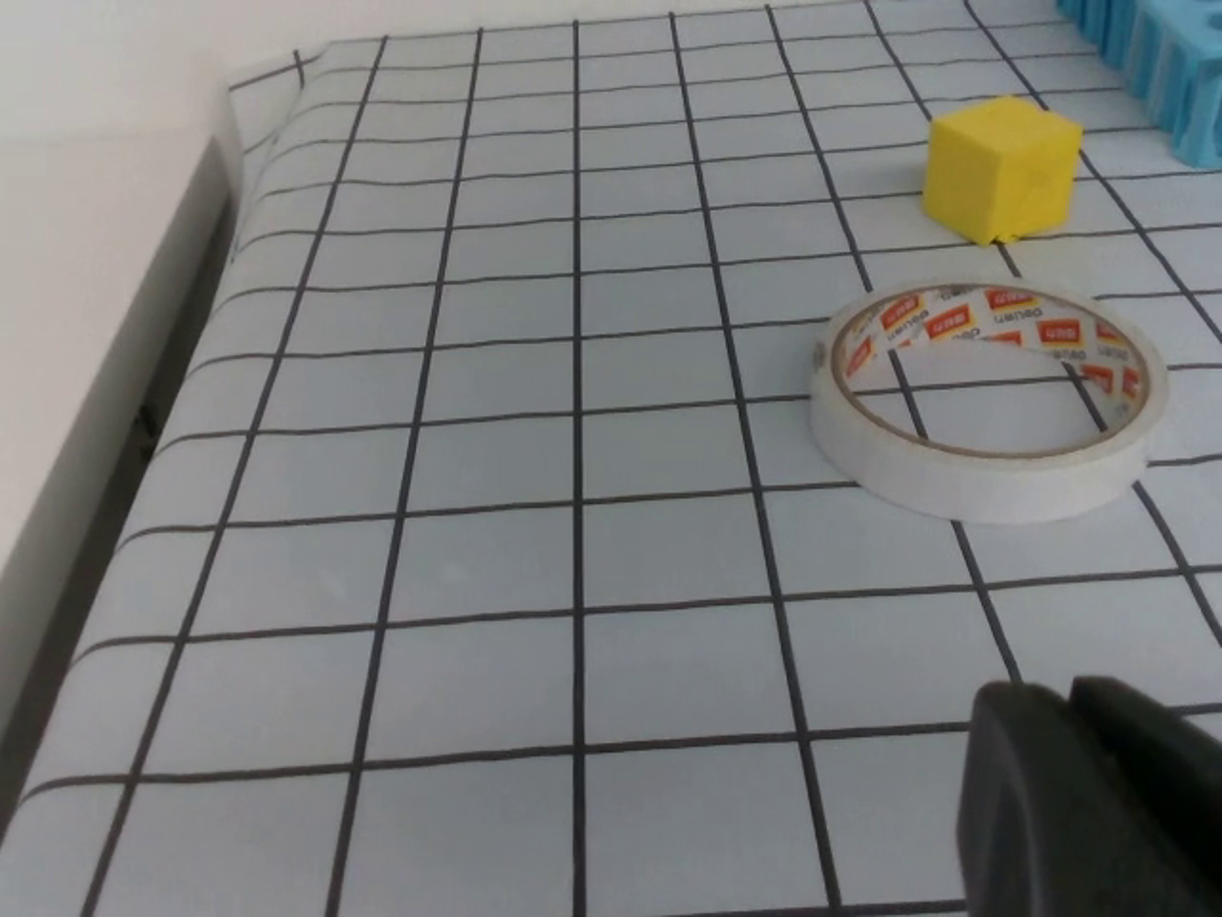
If the tape roll were pushed sideways toward the image's middle, would it go right or left?

left

If this photo were flipped vertically, which side would the tape roll be on, left or right?

right

